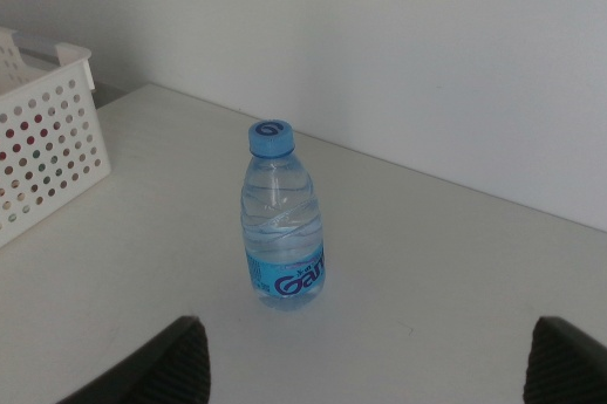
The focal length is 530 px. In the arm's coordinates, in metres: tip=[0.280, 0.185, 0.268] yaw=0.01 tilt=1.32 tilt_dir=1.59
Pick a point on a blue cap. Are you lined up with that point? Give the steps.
Blue cap: at (270, 134)
Going straight down, the gripper lands: below the picture
Error right in the picture ≈ -0.060 m
Error up in the picture ≈ 0.257 m
Picture right, in the arm's axes = (cos(yaw), sin(yaw)) = (cos(0.01), sin(0.01)) = (1.000, 0.010)
Picture up, in the arm's axes = (-sin(yaw), cos(yaw)) = (-0.010, 1.000)
Move = error right × picture right + error up × picture up = -0.060 × (1.000, 0.010) + 0.257 × (-0.010, 1.000) = (-0.063, 0.256) m
Target = tip + move = (0.280, 0.185) + (-0.063, 0.256) = (0.217, 0.441) m
Length of the move = √((-0.063)² + 0.256²) = 0.264 m
Lined up (within 0.02 m)? 0.264 ≥ 0.02, so no
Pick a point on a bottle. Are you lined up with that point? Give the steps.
Bottle: at (280, 216)
Going straight down, the gripper lands: below the picture
Error right in the picture ≈ -0.056 m
Error up in the picture ≈ 0.238 m
Picture right, in the arm's axes = (cos(yaw), sin(yaw)) = (cos(0.01), sin(0.01)) = (1.000, 0.010)
Picture up, in the arm's axes = (-sin(yaw), cos(yaw)) = (-0.010, 1.000)
Move = error right × picture right + error up × picture up = -0.056 × (1.000, 0.010) + 0.238 × (-0.010, 1.000) = (-0.058, 0.237) m
Target = tip + move = (0.280, 0.185) + (-0.058, 0.237) = (0.222, 0.422) m
Length of the move = √((-0.058)² + 0.237²) = 0.244 m
Lined up (within 0.02 m)? 0.244 ≥ 0.02, so no
